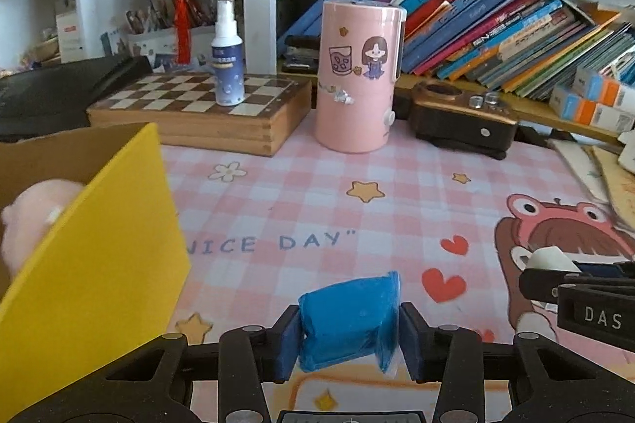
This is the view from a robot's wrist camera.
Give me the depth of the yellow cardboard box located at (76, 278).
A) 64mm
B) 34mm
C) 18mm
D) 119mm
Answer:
D
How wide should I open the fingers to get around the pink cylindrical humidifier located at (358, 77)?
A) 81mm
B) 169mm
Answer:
A
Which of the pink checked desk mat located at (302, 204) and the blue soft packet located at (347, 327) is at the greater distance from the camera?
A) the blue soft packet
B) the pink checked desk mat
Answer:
B
